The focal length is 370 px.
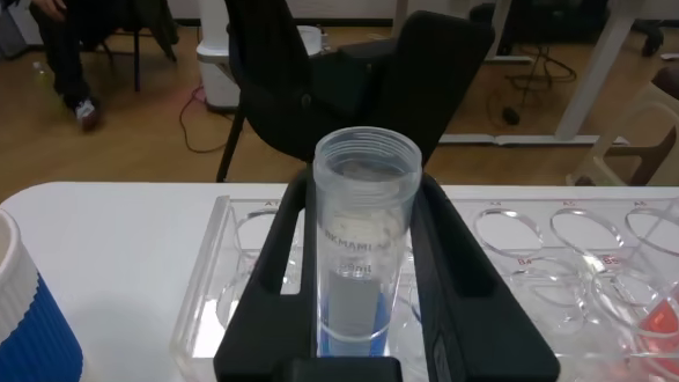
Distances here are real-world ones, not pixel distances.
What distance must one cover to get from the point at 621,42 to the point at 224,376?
175.2 centimetres

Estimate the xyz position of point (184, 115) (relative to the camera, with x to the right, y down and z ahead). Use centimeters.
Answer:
(-75.1, -36.7, 178.6)

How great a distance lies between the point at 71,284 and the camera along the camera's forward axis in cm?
21.5

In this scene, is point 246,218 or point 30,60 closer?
point 246,218

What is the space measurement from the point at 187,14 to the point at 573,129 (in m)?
2.638

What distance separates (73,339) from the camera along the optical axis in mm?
169

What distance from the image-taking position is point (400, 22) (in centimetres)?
216.7

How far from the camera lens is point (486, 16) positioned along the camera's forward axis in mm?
2711

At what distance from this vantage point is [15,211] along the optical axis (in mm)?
259

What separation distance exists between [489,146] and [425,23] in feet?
3.696

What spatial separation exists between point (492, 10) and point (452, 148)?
1.616 meters

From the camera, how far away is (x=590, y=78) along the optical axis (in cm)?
144.7

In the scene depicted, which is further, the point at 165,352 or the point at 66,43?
the point at 66,43

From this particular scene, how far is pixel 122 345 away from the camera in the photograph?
7.36 inches

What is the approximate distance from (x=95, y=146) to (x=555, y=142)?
199.4 centimetres

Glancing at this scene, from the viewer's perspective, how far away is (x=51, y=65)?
1575 mm

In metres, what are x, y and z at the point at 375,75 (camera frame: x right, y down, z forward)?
(0.067, -0.218, 0.711)

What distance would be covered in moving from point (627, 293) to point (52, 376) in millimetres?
258

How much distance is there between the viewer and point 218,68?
1.683 m

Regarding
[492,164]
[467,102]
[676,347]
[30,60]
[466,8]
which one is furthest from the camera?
[466,8]

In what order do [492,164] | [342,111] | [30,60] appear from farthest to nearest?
[30,60]
[492,164]
[342,111]

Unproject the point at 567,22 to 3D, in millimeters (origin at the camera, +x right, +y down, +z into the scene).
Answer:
(1562, -1155, 2601)

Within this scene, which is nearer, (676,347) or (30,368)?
(30,368)
